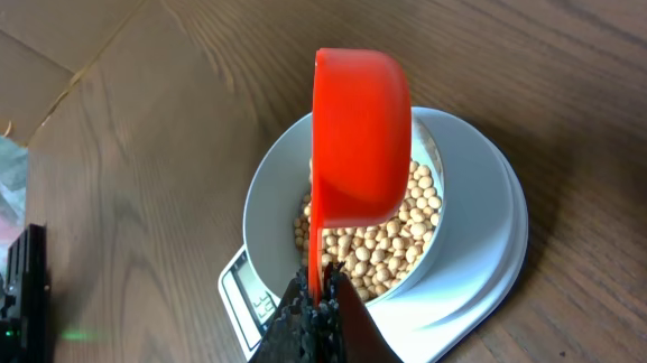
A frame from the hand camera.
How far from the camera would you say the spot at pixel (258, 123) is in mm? 385 millimeters or so.
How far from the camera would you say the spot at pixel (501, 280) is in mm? 192 millimeters or so.
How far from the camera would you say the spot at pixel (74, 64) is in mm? 770 millimeters or so.
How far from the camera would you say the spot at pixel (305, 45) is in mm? 396 millimeters or so.
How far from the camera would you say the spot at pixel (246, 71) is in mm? 438 millimeters or so.
